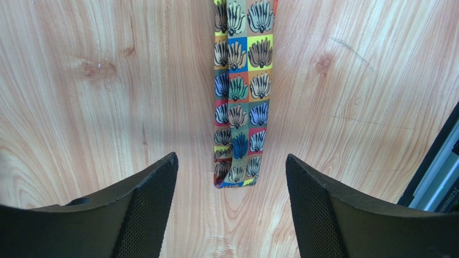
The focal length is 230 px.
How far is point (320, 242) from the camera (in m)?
0.093
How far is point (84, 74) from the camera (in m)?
0.175
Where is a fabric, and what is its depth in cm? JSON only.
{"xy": [244, 16], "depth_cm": 13.7}
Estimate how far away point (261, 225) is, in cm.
25.1
